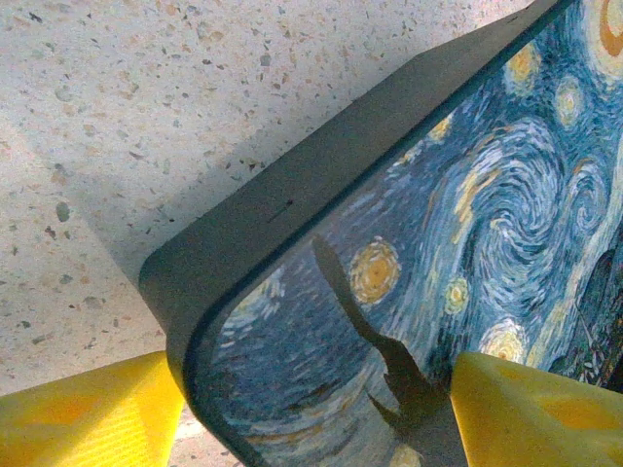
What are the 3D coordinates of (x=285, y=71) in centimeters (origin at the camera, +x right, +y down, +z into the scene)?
(-1.0, -6.1, 14.3)

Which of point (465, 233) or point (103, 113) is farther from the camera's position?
point (103, 113)

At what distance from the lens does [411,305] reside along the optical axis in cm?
8.1

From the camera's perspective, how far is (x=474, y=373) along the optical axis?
8.1cm

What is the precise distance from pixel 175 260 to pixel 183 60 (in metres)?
0.07

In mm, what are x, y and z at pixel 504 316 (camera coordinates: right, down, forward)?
(52, 22, 101)

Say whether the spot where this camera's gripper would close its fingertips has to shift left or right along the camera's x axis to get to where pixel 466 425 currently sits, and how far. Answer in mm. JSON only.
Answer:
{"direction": "right", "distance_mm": 34}

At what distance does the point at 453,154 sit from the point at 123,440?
8.6cm

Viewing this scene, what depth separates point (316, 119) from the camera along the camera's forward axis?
15.2 cm

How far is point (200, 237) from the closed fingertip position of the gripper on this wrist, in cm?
4.8

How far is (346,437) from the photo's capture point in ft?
0.24

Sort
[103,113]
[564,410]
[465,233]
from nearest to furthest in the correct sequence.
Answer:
[564,410], [465,233], [103,113]

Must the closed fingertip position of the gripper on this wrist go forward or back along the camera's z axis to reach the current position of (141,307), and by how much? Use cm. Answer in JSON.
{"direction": "forward", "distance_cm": 2.9}

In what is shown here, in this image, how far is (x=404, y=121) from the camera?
3.41 inches

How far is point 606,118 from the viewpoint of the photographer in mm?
121

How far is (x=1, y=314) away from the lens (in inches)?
4.09

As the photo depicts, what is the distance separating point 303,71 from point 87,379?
0.408 feet

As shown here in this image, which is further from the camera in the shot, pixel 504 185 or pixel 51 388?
pixel 504 185

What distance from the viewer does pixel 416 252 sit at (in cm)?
8.0

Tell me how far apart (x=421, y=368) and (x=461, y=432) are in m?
0.02

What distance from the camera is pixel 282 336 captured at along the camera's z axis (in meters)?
0.07

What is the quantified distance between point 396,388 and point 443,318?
0.76 inches

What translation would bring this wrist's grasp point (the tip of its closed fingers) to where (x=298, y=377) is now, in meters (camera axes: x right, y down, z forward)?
(-0.004, -0.008, -0.025)

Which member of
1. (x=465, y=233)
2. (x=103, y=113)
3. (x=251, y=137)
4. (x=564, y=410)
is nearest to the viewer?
(x=564, y=410)

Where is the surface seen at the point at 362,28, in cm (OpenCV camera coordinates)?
(2.2, -8.7, 16.0)

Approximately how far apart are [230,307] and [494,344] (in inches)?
2.94
